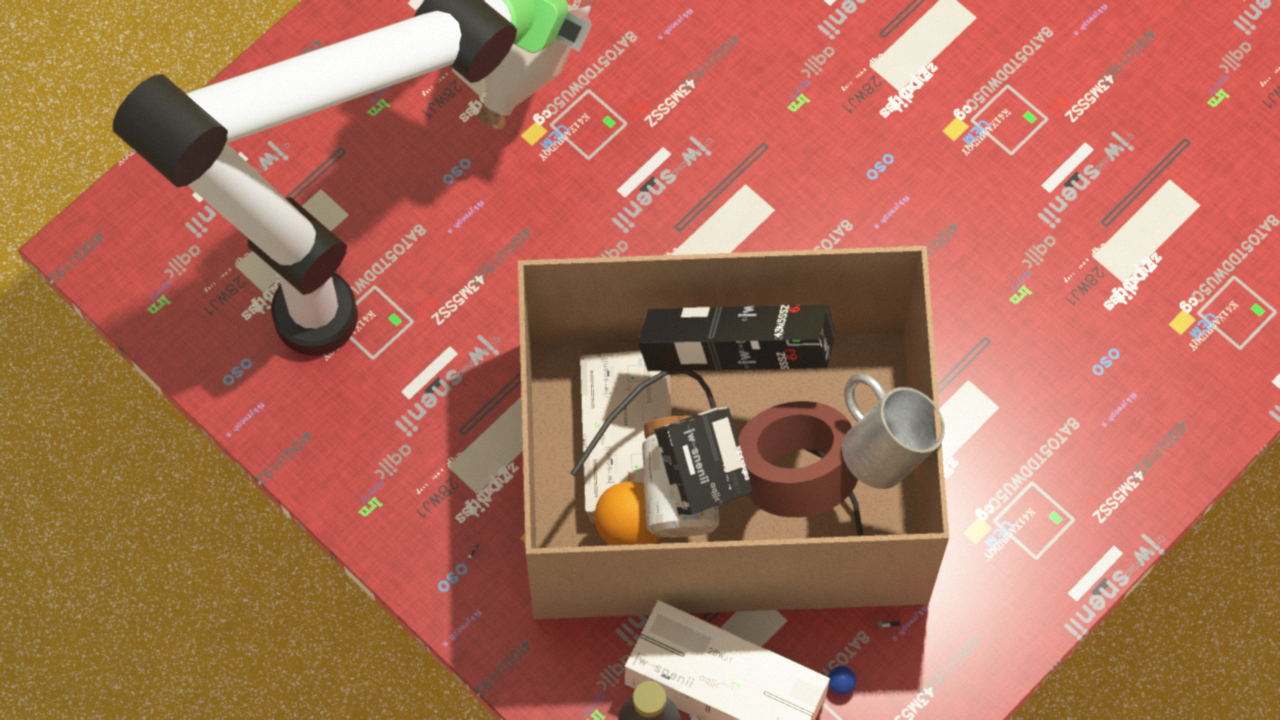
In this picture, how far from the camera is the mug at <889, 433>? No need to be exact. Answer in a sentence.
From where the picture was taken, the mug at <889, 433> is about 2.9 meters away.
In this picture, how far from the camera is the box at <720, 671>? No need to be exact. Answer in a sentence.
From where the picture was taken, the box at <720, 671> is about 3.0 meters away.
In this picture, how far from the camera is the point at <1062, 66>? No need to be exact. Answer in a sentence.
From where the picture was taken, the point at <1062, 66> is about 3.3 meters away.
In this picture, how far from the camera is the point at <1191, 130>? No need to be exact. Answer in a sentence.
From where the picture was taken, the point at <1191, 130> is about 3.3 meters away.
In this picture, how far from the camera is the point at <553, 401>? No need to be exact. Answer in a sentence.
From where the picture was taken, the point at <553, 401> is about 3.2 meters away.
